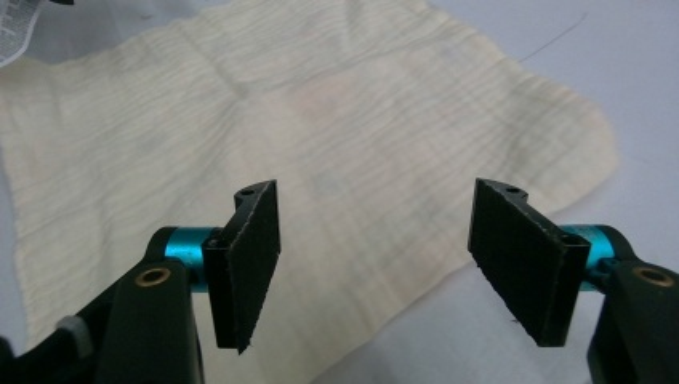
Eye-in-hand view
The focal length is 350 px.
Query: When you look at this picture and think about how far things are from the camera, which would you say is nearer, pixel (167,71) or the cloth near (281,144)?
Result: The cloth near (281,144).
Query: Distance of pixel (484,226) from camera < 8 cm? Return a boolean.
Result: False
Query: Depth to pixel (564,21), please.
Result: Around 23.6 cm.
